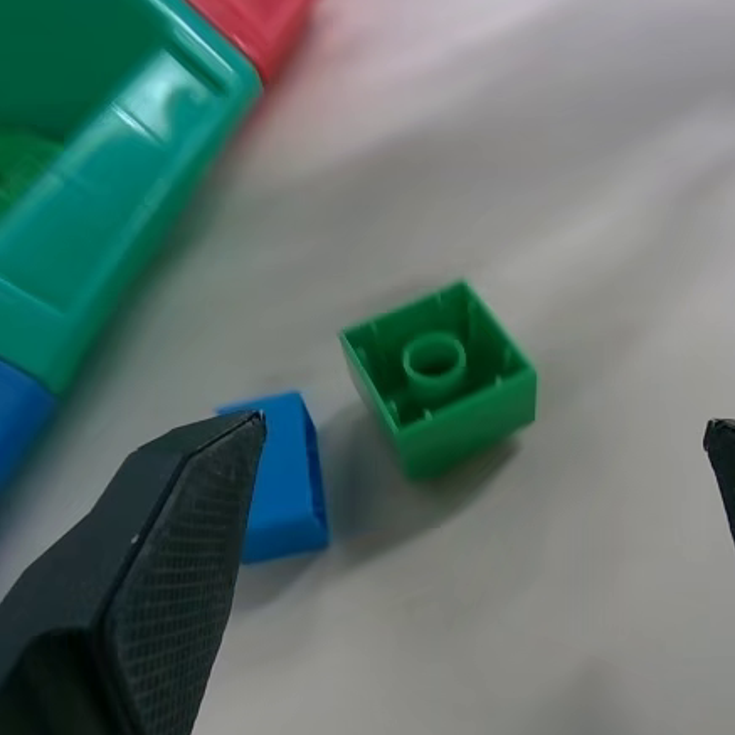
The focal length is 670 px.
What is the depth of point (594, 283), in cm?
19.0
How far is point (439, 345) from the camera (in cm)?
15.9
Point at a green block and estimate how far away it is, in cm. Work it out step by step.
Position in the image: (441, 379)
Opposite edges: (405, 305), (484, 450)
Span in pixels = √((484 - 405)² + (450 - 305)²) = 165 px
True span ≈ 4.0 cm
Depth = focal length × true span / span in pixels = 670 × 4.0 / 165 = 16.2 cm
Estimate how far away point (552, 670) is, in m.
0.127
